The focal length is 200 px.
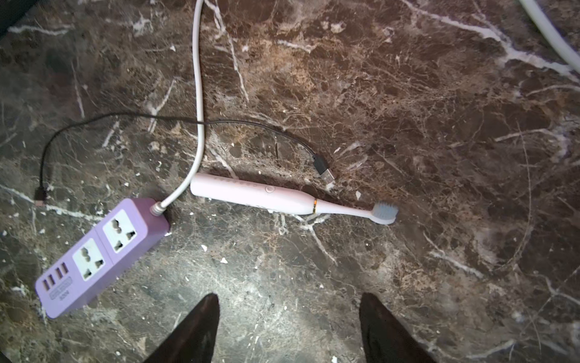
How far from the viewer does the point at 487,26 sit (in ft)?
0.66

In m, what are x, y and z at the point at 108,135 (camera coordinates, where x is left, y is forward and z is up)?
(0.239, 0.272, 0.063)

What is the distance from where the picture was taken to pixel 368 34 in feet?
0.73

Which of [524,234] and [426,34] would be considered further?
[426,34]

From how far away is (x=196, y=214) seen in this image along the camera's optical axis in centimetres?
24.2

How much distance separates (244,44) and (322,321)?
30.5 cm

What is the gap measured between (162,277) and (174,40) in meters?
0.28

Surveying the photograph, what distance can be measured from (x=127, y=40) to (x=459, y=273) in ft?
1.54

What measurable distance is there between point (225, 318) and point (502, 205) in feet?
0.98

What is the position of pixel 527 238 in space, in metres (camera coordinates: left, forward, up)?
(-0.218, 0.184, -0.044)

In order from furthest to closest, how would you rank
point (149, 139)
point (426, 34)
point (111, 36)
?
point (111, 36)
point (149, 139)
point (426, 34)

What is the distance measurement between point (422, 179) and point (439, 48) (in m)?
0.13

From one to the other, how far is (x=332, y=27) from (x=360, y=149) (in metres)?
0.13

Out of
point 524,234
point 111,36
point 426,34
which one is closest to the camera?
point 524,234

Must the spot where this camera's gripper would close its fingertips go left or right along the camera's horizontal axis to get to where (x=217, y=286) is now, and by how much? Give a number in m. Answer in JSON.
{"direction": "left", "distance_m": 0.080}

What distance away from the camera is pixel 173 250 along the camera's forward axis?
24.3 cm

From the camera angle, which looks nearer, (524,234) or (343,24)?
(524,234)

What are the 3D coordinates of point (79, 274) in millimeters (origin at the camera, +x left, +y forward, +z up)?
(233, 227, -92)

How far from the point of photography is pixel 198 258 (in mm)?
237

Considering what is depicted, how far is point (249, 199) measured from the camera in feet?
0.69

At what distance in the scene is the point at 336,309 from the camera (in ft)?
0.68

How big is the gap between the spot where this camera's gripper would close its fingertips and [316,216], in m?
0.13

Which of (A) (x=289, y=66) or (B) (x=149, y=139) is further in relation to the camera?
(B) (x=149, y=139)

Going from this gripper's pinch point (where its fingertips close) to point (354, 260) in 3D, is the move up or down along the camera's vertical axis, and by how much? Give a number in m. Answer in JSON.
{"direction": "down", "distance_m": 0.020}

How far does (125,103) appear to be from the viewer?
27.0 cm

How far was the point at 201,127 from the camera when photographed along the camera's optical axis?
242 millimetres

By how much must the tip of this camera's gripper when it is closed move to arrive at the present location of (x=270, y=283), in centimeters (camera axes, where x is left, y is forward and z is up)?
(1.9, 12.5, -4.8)
